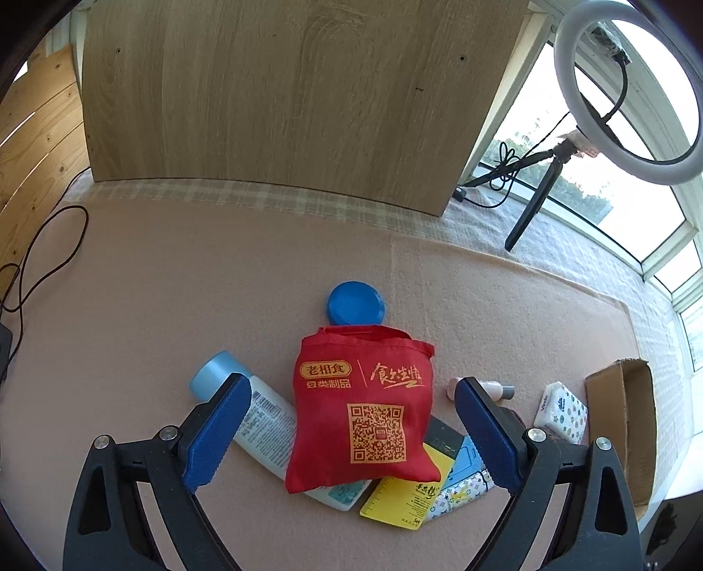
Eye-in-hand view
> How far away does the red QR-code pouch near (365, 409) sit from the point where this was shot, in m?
0.143 m
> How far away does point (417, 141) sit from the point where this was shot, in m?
0.262 m
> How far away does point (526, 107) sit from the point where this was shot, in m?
0.291 m
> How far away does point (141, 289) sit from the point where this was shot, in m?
0.201 m
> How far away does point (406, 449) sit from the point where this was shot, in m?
0.141 m
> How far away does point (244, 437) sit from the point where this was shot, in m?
0.148 m
